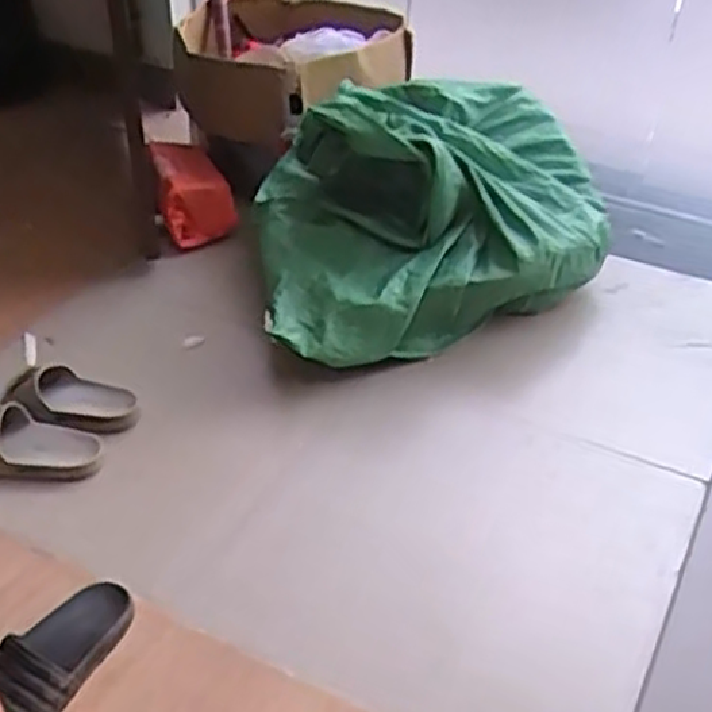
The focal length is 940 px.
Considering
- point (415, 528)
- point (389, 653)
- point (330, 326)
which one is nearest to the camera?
point (389, 653)

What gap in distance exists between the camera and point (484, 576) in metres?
1.327

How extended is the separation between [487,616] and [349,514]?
0.268 metres

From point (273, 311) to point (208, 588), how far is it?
456mm

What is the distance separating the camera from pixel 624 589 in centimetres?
127.0

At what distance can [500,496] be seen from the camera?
4.610 ft

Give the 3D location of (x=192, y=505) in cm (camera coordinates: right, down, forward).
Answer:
(-25.5, 23.4, 147.6)

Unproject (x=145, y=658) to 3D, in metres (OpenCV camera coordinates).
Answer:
(-0.262, 0.376, 1.178)

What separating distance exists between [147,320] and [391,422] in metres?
0.516

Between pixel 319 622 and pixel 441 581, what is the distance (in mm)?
180

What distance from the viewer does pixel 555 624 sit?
1268mm

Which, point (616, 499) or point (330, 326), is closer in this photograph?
point (616, 499)

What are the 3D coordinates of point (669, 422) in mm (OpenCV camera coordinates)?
(500, 106, 1489)

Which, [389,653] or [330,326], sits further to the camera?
[330,326]

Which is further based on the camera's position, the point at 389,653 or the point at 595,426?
the point at 595,426

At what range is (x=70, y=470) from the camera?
56.92 inches

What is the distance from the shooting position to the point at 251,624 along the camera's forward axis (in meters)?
1.338

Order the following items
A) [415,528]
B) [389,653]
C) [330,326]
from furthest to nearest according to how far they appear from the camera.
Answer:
[330,326] → [415,528] → [389,653]

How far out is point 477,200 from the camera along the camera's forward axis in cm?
167.4

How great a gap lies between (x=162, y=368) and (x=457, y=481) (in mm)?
594

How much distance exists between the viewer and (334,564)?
1.387 meters

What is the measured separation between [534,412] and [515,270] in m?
0.253

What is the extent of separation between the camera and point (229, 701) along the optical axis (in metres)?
1.122
